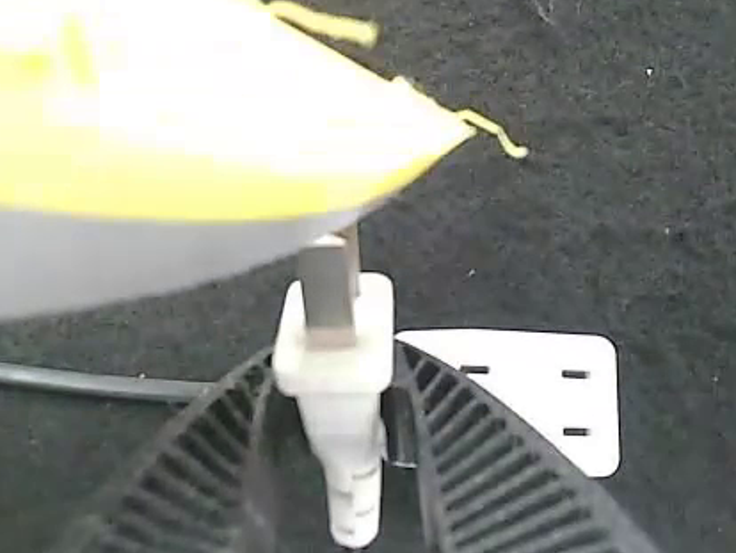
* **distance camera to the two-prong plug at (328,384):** 11.1 cm
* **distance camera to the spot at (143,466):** 9.8 cm
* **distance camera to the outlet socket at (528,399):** 16.7 cm
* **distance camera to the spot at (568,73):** 20.7 cm
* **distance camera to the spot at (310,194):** 7.0 cm
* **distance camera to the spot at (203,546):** 8.7 cm
